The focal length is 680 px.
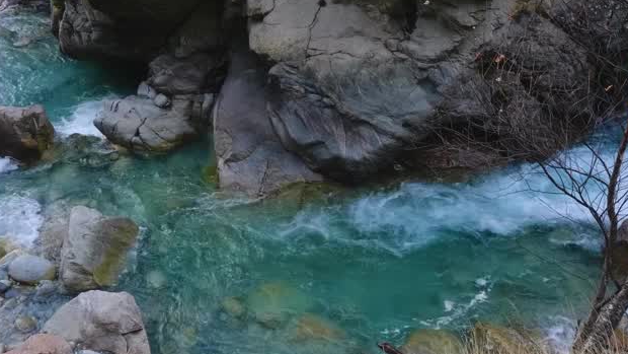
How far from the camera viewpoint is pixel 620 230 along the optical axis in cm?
661

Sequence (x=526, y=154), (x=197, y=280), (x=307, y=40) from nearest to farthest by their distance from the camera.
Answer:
(x=526, y=154) < (x=197, y=280) < (x=307, y=40)

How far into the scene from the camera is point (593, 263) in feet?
22.7

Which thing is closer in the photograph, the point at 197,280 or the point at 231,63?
the point at 197,280

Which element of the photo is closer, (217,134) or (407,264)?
(407,264)

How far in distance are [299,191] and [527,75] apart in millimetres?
2951

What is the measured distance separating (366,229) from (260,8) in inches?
115

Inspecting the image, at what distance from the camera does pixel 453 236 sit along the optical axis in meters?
7.44

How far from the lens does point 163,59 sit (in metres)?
9.62

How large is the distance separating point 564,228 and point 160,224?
14.6 feet

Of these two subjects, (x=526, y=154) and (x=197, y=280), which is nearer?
(x=526, y=154)

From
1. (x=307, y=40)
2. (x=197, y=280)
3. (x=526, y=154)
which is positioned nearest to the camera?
(x=526, y=154)

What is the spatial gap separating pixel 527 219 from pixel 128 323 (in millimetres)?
4458

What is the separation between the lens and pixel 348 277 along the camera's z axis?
22.7 feet

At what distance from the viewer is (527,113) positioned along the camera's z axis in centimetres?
688

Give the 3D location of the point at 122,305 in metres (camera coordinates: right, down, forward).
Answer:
(-1.59, 1.08, 5.74)

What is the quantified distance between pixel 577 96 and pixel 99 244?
5.22 m

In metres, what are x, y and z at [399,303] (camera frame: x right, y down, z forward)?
(0.84, 1.23, 6.56)

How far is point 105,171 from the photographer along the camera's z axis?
8483mm

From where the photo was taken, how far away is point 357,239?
744 cm

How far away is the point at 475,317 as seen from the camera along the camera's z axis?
20.7 feet

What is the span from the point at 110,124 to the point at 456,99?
4.35 metres

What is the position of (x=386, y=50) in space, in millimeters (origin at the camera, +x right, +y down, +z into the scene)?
(848, -1456, 7948)
